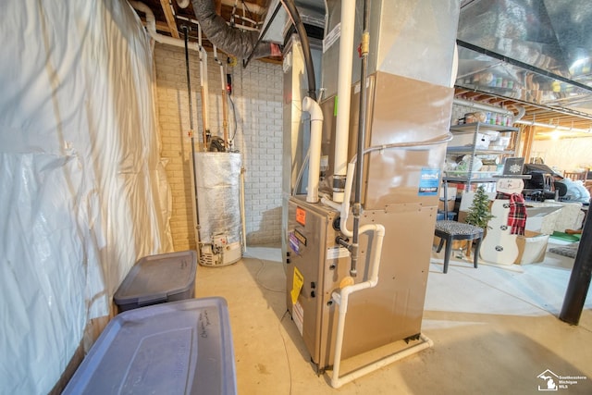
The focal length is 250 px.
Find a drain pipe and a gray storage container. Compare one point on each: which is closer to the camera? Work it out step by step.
Drain pipe: at (191, 127), depth: about 249.7 cm
Gray storage container: at (158, 280), depth: about 151.6 cm
Comparison: 151.6 < 249.7
Answer: gray storage container
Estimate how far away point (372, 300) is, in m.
1.506
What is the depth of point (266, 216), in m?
3.107
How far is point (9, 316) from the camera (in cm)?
93.5
